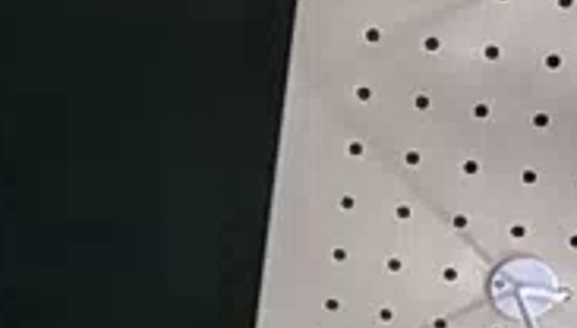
<question>Is pixel (187, 165) more distant from the camera than 70 cm? Reply YES or NO.</question>
<answer>NO</answer>
<question>Is pixel (77, 282) more distant from the camera than 93 cm? Reply YES or NO.</question>
<answer>NO</answer>
<question>Is pixel (367, 266) more distant from the camera than 30 cm? Reply YES or NO.</question>
<answer>YES</answer>
<question>Is pixel (323, 304) more distant from the camera than 80 cm? Reply YES or NO.</question>
<answer>NO</answer>
<question>Is pixel (174, 241) more distant from the camera than 20 cm? Reply YES or NO.</question>
<answer>YES</answer>
